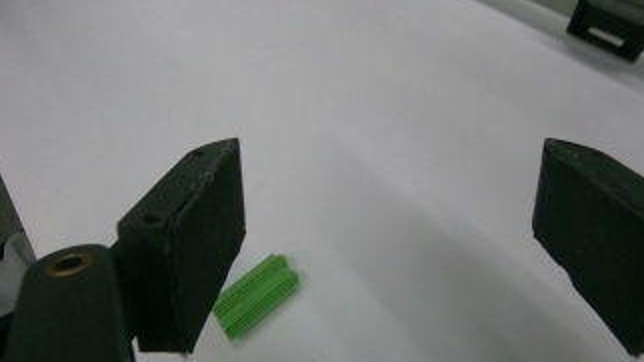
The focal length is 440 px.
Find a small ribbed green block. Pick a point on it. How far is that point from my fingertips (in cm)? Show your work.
Where the fingertips would meet: at (385, 163), depth ≈ 11.2 cm
Small ribbed green block: at (259, 295), depth ≈ 12.6 cm
Forward = object depth - fingertip depth = 12.6 - 11.2 = 1.4 cm
Right of the fingertips ≈ -3.6 cm
Down from the fingertips ≈ 3.9 cm
Distance = sqrt(forward^2 + right^2 + down^2) = sqrt(1.4^2 + (-3.6)^2 + 3.9^2) = 5.5 cm
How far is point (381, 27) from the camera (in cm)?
19.0
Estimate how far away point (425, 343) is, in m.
0.117
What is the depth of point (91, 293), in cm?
5.7
